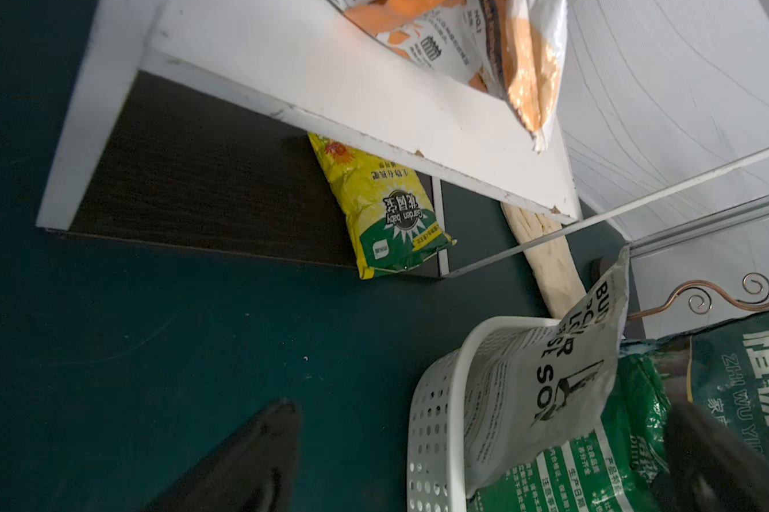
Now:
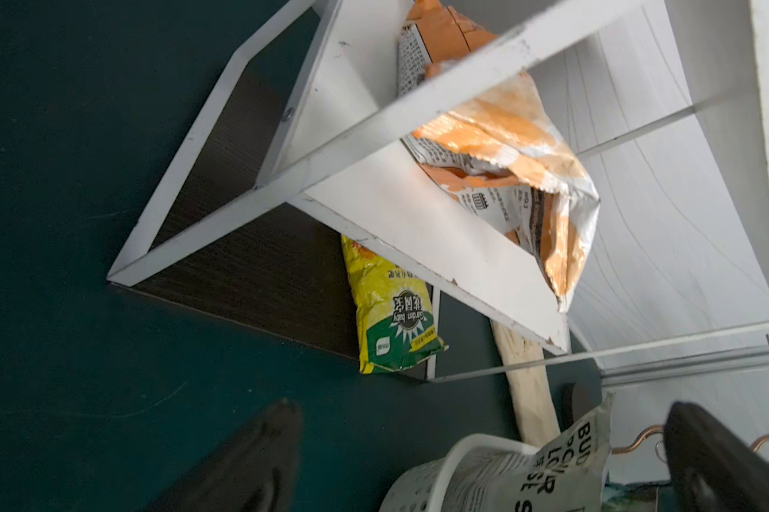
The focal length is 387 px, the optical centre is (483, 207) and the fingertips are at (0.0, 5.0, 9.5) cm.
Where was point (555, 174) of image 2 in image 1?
out of view
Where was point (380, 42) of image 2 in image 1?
out of view
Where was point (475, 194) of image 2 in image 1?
[424, 41]
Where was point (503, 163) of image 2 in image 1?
out of view
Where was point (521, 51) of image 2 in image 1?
out of view
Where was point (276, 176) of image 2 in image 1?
[99, 26]
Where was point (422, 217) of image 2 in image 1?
[361, 82]
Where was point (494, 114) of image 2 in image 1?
out of view
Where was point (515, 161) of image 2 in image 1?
out of view
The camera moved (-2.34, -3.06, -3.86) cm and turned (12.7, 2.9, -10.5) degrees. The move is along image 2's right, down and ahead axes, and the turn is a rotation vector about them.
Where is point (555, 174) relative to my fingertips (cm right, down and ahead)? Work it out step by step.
Same point in image 1: out of view, so can't triangulate
Depth by eye ≈ 16.5 cm
Right of the camera = (x − centre x) × depth ÷ focal length = (555 − 483) × 16.5 ÷ 387 = 3.1 cm
Down from the camera = (y − centre y) × depth ÷ focal length = (174 − 207) × 16.5 ÷ 387 = -1.4 cm
Offset = (right, down, depth) − fingertips = (3.1, -1.4, 16.5) − (0.0, 5.0, 9.5) = (3.1, -6.4, 7.0) cm
Between the fingers? no
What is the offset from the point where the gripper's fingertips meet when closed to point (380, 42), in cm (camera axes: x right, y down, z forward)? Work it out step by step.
Same point in image 1: out of view, so can't triangulate
Depth by eye ≈ 23.3 cm
Right of the camera ≈ -6.2 cm
Down from the camera ≈ -9.3 cm
Offset = (right, down, depth) − fingertips = (-6.2, -9.3, 23.3) − (0.0, 5.0, 9.5) = (-6.2, -14.3, 13.8) cm
Between the fingers? no
